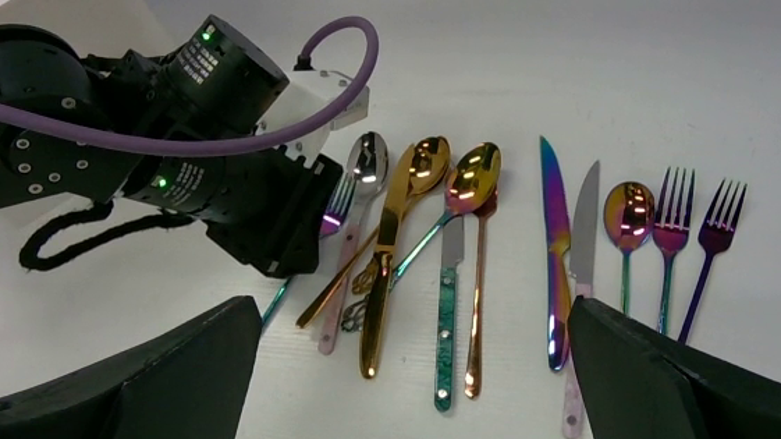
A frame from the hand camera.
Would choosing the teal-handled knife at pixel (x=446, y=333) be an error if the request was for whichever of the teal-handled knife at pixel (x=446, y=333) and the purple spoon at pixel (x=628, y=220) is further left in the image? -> no
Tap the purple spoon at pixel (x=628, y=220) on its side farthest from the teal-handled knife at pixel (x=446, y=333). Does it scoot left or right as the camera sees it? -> left
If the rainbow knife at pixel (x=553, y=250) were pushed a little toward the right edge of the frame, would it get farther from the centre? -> yes
